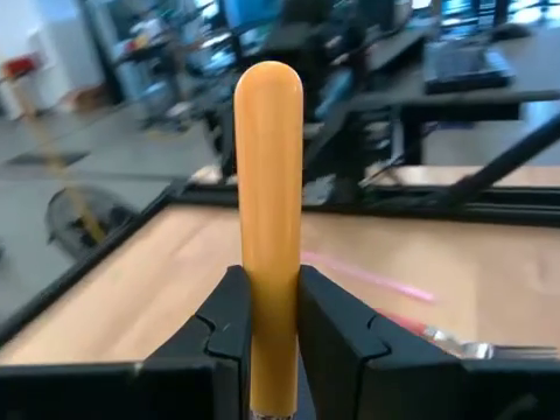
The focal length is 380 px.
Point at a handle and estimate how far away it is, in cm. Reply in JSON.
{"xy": [270, 86], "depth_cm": 8.7}
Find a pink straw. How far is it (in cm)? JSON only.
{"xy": [352, 270], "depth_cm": 49.3}
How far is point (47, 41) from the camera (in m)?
4.907
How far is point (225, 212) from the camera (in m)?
0.715
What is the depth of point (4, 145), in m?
5.219
